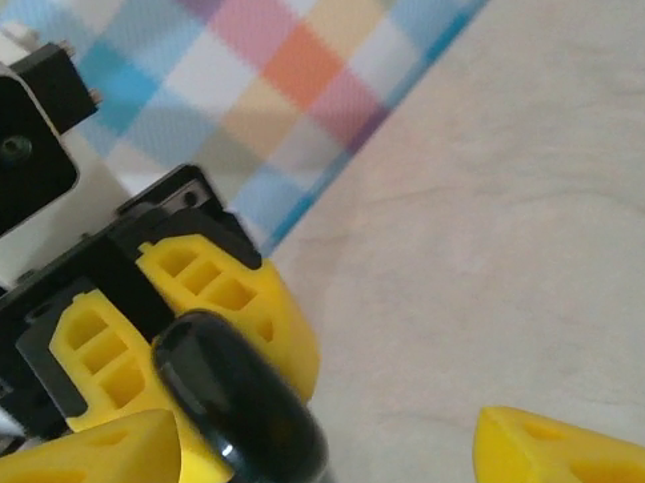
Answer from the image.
Who's closer to the camera, the spot at x=553, y=192 or the spot at x=329, y=120?
spot at x=553, y=192
Next, the distance between the spot at x=329, y=120 and the spot at x=324, y=193. Report lengths in centimetres.
10.9
In the actual world, the spot at x=553, y=192 is how far from the spot at x=285, y=431, in centimetres?
43.9
How far does the camera sit from the spot at x=324, y=193, in centimetres?
73.4
What's the distance between the spot at x=503, y=77 and the spot at x=237, y=174, in centimetres?
36.7
